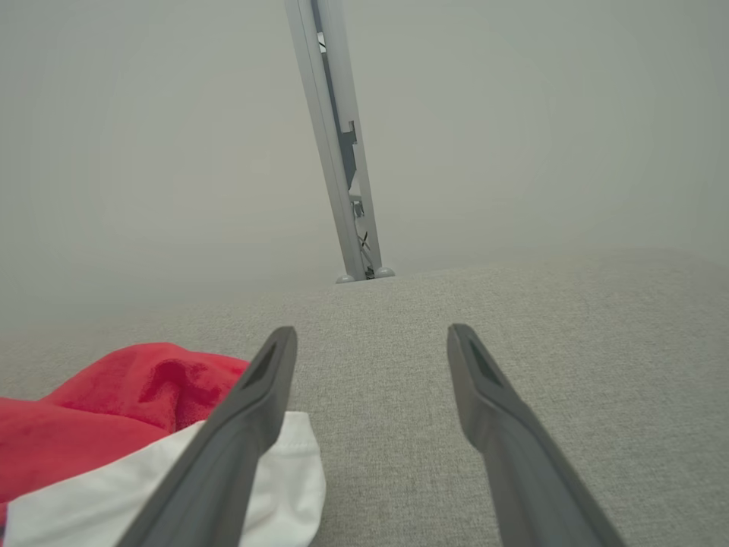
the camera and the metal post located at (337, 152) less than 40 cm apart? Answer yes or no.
no
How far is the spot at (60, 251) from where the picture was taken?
70.4 cm or so.
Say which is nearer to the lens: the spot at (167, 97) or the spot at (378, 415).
The spot at (378, 415).
